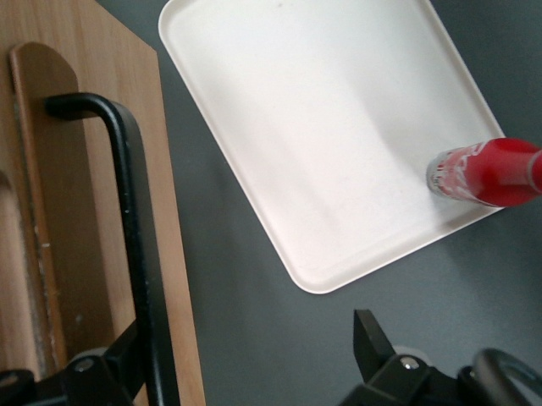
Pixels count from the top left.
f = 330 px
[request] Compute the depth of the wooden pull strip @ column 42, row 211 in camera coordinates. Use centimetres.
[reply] around 12.1 centimetres
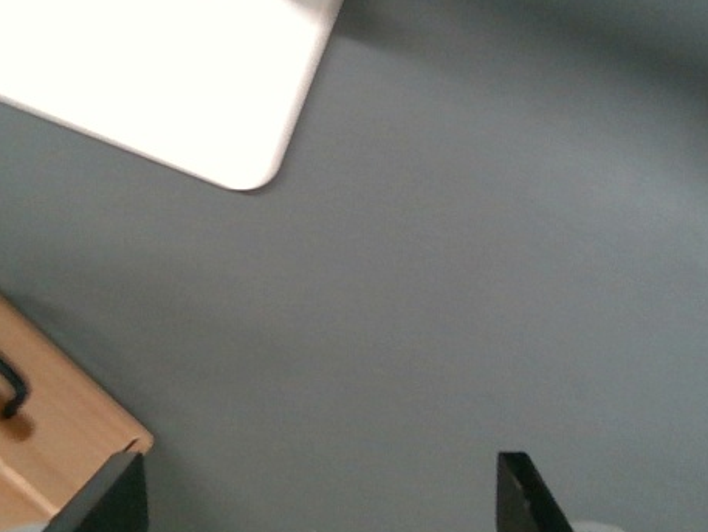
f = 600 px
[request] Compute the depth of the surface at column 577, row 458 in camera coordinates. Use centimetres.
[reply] around 59.8 centimetres
